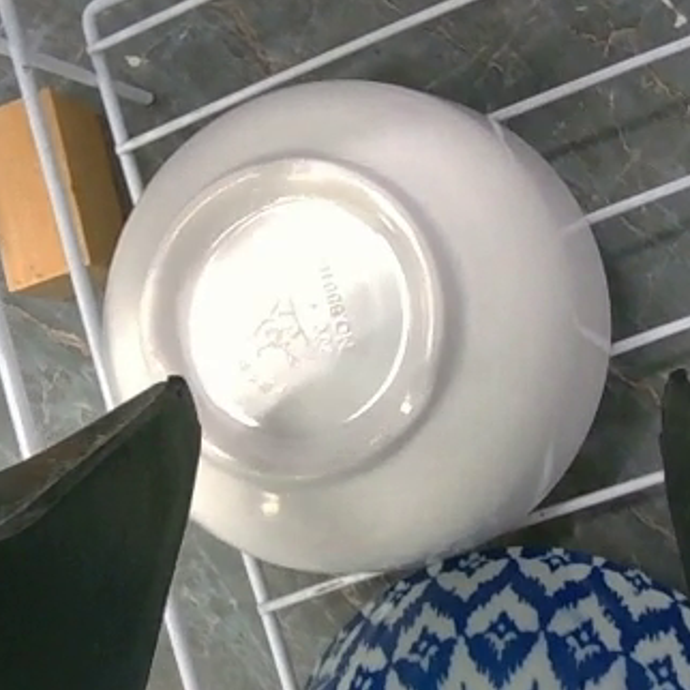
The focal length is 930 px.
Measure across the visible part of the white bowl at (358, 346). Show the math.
Physical span ~ 9.7 cm
Opposite edges: (233, 112), (492, 536)
Span in the image = sqrt((492 - 233)**2 + (536 - 112)**2) = 497 px
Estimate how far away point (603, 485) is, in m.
0.23
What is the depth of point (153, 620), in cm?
12.4
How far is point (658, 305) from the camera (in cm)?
23.1
